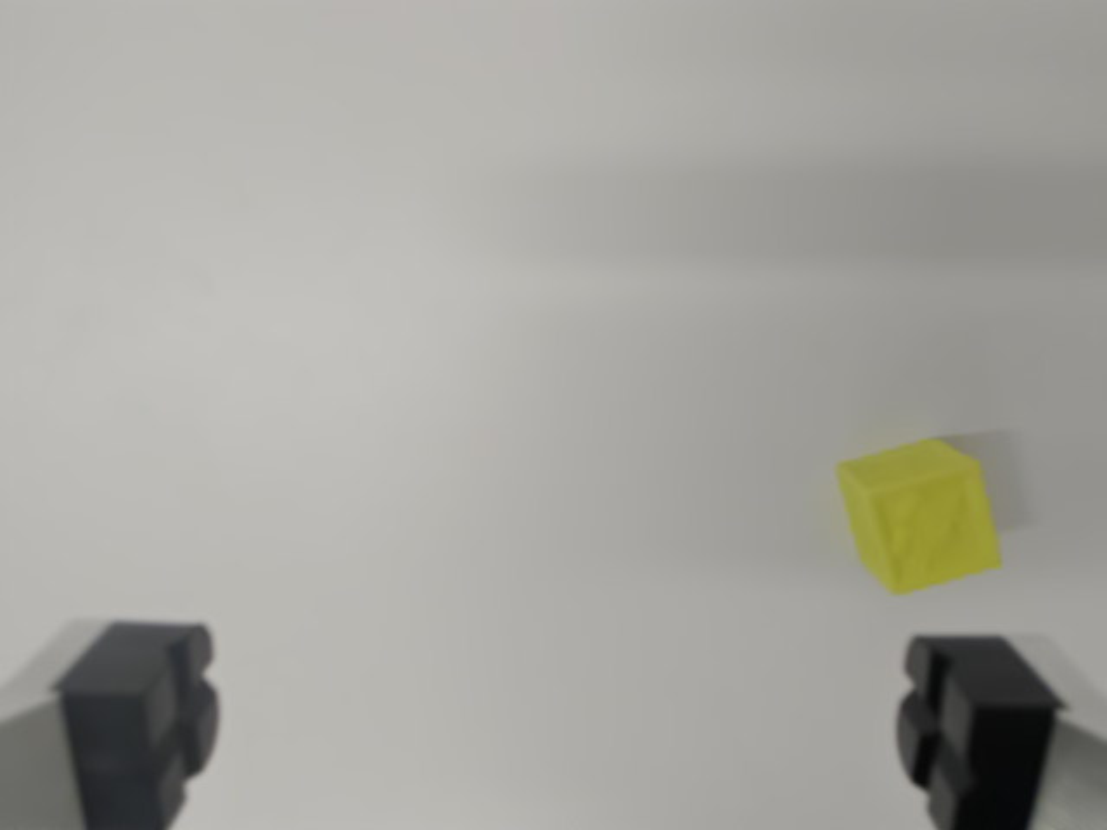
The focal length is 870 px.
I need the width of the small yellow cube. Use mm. approx. 65 mm
